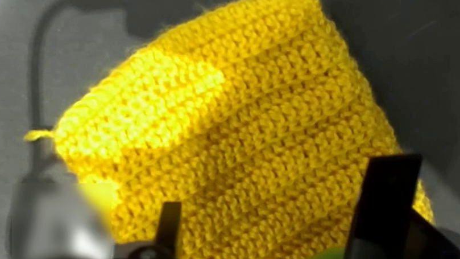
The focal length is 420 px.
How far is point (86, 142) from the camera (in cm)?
22.4
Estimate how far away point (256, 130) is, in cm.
23.1
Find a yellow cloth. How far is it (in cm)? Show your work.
Location: (233, 125)
Edges: (113, 233), (357, 69)
Size in the image = sqrt((357 - 113)^2 + (233 - 69)^2) = 294 px
Actual size: about 16.3 cm
Depth = focal length * actual size / size in the image = 420 * 16.3 / 294 = 23.3 cm
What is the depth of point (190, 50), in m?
0.227
